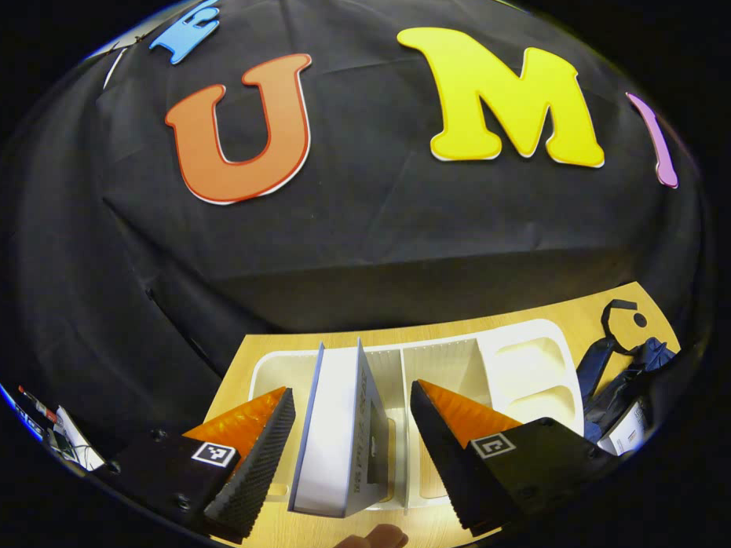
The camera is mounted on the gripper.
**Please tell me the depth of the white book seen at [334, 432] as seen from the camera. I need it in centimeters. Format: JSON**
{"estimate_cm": 12.7}

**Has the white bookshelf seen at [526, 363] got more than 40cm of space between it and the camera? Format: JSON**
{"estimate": false}

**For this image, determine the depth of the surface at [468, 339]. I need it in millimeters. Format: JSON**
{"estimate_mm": 231}

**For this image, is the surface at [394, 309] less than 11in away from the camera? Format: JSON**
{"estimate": false}

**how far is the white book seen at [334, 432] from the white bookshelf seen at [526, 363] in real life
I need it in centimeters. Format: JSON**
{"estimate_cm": 20.9}

